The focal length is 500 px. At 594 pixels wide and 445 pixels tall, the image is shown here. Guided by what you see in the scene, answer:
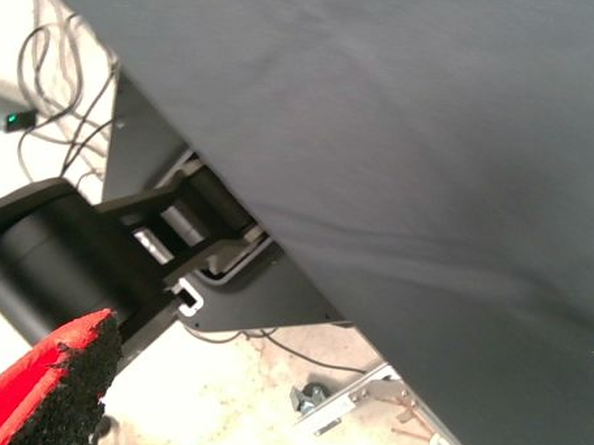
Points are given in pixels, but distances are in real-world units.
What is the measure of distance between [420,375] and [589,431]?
63 mm

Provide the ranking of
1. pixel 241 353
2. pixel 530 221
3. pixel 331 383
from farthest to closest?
pixel 241 353
pixel 331 383
pixel 530 221

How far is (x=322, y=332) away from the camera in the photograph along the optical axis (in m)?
1.314

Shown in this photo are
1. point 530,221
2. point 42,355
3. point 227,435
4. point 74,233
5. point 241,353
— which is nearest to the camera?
point 42,355

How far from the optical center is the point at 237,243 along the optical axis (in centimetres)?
80.3

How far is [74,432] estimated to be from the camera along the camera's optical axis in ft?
0.273

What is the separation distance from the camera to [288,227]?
0.191m

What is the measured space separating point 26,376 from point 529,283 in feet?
0.489

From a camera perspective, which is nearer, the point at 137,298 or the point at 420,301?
the point at 420,301

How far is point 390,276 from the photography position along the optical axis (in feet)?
0.601

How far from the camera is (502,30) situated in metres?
0.144

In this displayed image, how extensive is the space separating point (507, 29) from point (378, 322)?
0.111 metres

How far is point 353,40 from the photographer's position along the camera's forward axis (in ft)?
0.526

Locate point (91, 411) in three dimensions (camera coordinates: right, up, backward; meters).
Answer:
(-0.036, -0.033, -0.089)

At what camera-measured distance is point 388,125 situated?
0.542 ft

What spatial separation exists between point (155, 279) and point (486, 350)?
0.373 metres

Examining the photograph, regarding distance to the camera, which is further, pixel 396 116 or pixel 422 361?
pixel 422 361

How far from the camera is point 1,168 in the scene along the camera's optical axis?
1516 millimetres

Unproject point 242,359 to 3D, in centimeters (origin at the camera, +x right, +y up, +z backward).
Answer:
(-15.2, -39.1, -144.5)

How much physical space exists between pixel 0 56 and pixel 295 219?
1.489 meters

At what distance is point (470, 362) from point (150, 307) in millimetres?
341

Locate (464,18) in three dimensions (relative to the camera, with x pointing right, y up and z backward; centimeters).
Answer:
(5.0, 6.1, -14.7)

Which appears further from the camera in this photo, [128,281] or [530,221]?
[128,281]
